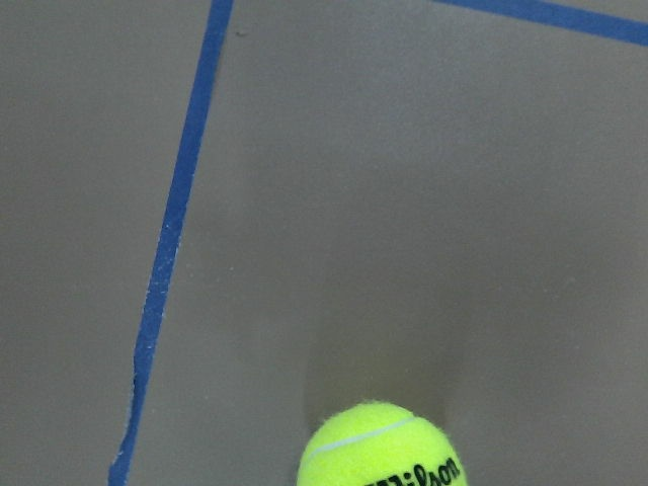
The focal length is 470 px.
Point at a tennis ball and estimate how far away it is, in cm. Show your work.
Position in the image: (375, 444)
Opposite edges: (308, 443), (450, 443)
Size in pixels = 450 - 308 = 142 px
Real size ≈ 5.8 cm
Distance from the camera = focal length * real size / size in pixels = 470 * 5.8 / 142 = 19.2 cm
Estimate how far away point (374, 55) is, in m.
0.220
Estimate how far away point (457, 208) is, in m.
0.222
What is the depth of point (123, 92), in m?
0.226
